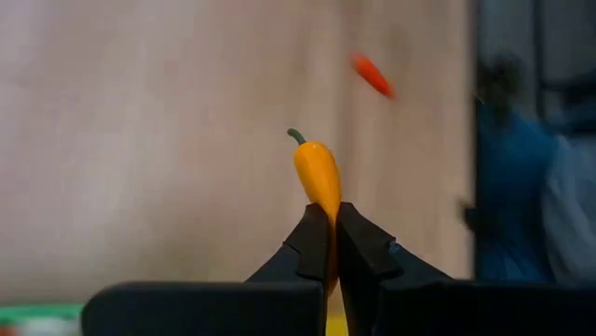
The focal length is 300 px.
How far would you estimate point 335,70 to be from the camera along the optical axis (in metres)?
0.291

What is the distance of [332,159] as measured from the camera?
0.377 ft

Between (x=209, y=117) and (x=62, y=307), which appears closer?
(x=62, y=307)

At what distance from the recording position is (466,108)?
363 mm

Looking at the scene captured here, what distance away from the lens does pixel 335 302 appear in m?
0.259

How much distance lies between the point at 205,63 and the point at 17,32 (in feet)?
0.382

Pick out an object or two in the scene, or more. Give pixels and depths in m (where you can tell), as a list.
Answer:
- stem (297,136)
- small orange pepper (317,171): 0.107 m

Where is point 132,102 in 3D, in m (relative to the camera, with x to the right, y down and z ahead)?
(-0.121, -0.050, 0.216)

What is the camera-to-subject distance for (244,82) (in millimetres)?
252

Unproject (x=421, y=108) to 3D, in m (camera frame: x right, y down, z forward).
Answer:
(0.133, -0.069, 0.332)

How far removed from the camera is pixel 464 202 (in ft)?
1.123

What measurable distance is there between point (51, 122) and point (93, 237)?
7.9 cm

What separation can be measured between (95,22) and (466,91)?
38.1 cm

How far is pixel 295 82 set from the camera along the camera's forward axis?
10.71 inches

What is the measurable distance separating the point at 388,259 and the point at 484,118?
385mm

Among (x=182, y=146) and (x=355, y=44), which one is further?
(x=355, y=44)

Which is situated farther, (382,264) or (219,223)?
(219,223)

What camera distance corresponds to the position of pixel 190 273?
21.8cm
